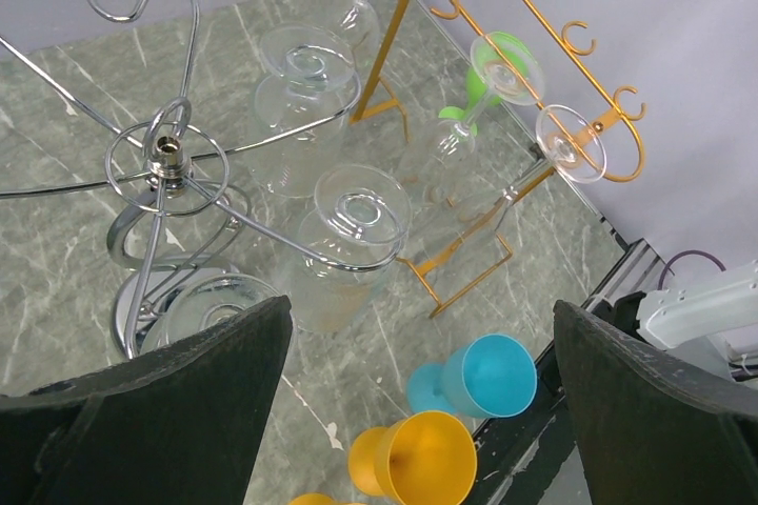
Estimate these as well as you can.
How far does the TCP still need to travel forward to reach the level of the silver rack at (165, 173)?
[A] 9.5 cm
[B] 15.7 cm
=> [A] 9.5 cm
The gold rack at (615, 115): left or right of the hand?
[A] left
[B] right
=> [B] right
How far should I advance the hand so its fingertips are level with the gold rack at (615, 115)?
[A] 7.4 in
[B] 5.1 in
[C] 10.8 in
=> [C] 10.8 in
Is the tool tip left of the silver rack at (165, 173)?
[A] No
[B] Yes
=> [A] No
